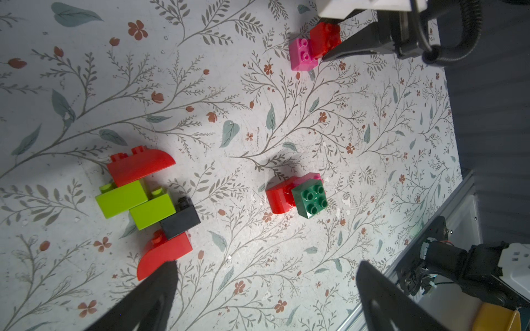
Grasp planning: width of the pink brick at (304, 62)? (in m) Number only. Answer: 0.028
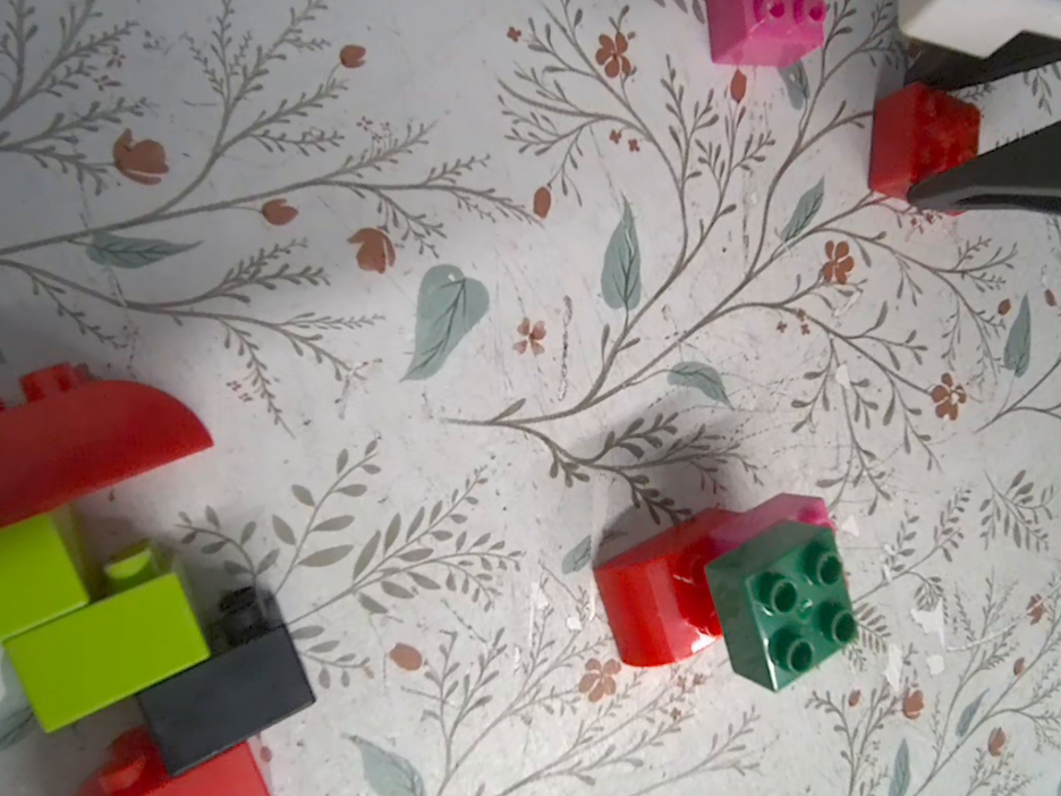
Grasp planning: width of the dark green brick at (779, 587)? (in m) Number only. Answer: 0.035
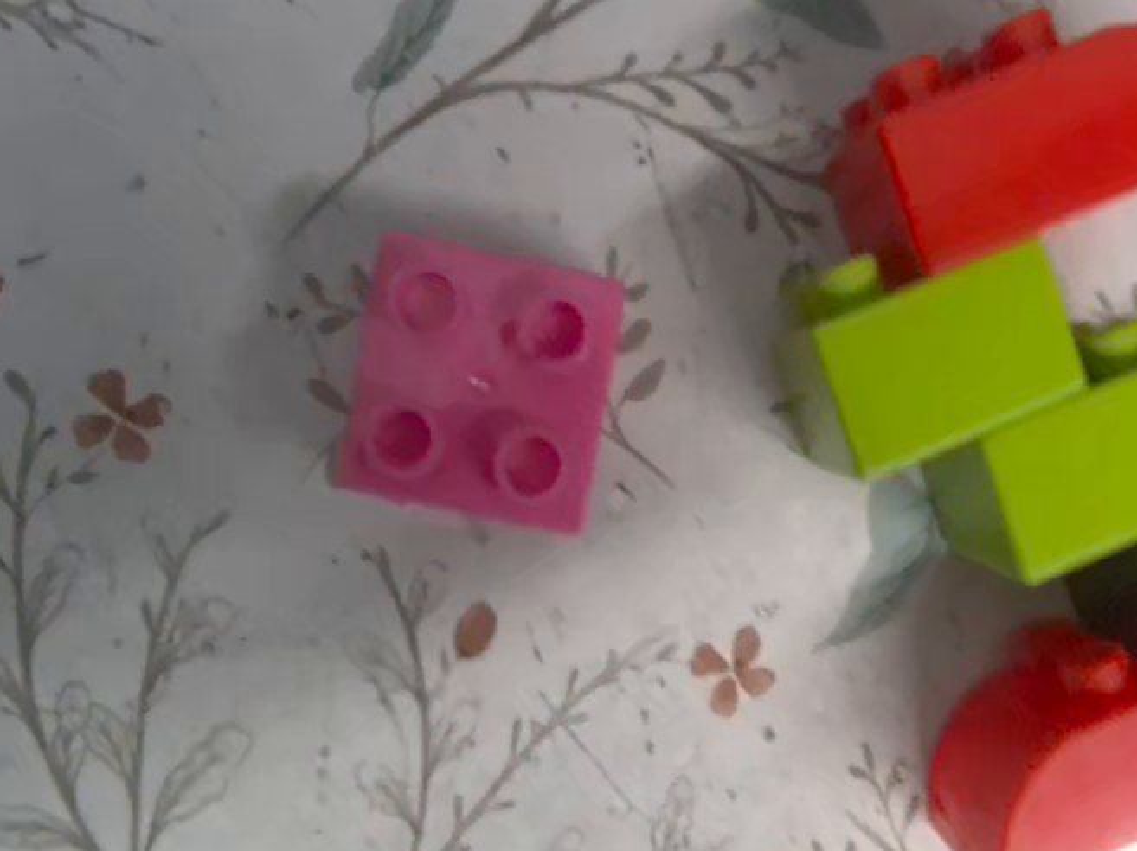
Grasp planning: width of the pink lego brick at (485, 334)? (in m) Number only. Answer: 0.031
